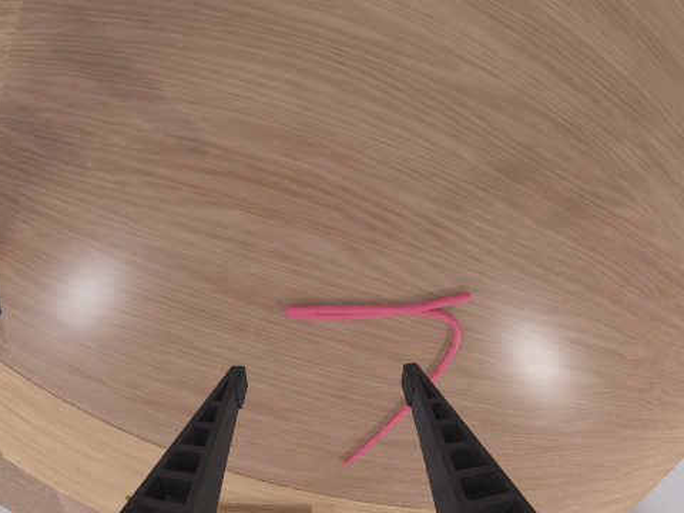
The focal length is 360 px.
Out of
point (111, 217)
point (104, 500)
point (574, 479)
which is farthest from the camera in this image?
point (574, 479)

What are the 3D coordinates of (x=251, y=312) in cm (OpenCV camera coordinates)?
(-6.3, 3.9, 24.1)

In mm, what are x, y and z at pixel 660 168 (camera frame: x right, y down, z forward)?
(281, -76, 219)

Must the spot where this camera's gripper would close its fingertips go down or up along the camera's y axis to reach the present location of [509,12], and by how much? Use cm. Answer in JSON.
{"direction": "up", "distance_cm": 21.2}

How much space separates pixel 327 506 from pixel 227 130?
1.309 feet

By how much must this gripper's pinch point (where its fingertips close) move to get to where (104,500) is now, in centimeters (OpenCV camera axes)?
(-33.0, 30.3, 18.9)

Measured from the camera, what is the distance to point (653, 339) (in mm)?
292

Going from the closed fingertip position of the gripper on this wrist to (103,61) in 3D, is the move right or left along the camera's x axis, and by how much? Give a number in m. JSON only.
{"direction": "left", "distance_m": 0.143}

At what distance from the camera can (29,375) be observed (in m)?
0.258

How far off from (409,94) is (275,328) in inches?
7.05

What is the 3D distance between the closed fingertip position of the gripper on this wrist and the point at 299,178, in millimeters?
115

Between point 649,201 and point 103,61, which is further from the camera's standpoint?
point 649,201

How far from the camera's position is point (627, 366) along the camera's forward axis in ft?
0.991

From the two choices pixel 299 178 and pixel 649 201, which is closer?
pixel 299 178

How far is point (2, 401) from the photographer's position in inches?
10.73

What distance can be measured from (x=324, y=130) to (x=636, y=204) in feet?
0.869

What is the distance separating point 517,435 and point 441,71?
1.161ft

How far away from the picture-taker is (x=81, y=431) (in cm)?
28.7

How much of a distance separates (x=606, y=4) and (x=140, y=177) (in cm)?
36.1

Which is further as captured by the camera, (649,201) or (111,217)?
(649,201)

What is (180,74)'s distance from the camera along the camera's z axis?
0.179 metres

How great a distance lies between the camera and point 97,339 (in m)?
0.244

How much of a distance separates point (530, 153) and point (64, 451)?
57.7cm

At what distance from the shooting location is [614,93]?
19.5cm

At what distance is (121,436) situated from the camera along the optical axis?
288 mm

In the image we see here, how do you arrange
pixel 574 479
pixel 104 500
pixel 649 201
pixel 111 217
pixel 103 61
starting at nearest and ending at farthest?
pixel 103 61 → pixel 111 217 → pixel 649 201 → pixel 104 500 → pixel 574 479

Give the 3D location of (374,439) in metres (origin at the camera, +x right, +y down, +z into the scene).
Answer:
(0.031, 0.165, 0.292)
